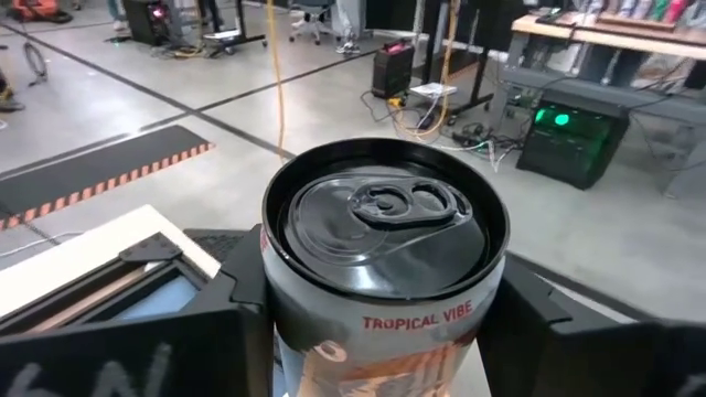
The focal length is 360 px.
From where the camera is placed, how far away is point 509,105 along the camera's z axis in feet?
8.514

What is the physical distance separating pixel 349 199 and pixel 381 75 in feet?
10.141

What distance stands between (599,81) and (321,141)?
68.82 inches

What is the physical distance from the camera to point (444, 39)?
301.8 cm

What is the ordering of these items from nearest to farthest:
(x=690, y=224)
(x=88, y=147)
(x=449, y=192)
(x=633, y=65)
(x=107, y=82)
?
1. (x=449, y=192)
2. (x=690, y=224)
3. (x=633, y=65)
4. (x=88, y=147)
5. (x=107, y=82)

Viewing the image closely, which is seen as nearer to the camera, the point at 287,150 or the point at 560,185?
the point at 560,185

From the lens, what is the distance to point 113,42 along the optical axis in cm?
417.0

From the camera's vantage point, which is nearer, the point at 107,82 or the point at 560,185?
the point at 560,185

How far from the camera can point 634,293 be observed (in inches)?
54.21

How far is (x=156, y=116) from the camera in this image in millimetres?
2677

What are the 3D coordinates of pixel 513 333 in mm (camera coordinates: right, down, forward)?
(37, 31, 83)

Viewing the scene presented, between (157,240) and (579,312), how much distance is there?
20.52 inches

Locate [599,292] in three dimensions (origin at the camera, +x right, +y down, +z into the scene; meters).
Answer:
(0.947, 0.364, 1.378)

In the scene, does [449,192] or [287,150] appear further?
[287,150]

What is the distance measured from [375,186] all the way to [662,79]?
2.827 meters

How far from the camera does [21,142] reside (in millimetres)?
2277

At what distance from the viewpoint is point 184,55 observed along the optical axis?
153.74 inches

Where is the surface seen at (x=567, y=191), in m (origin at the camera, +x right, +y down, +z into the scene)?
(1.168, -0.047, 1.965)

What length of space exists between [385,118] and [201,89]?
5.514 ft

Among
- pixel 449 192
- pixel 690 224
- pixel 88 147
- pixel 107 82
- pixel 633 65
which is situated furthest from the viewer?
pixel 107 82

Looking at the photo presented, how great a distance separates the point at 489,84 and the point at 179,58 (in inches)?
127.64

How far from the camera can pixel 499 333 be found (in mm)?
89

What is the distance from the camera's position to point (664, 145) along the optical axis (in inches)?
94.02
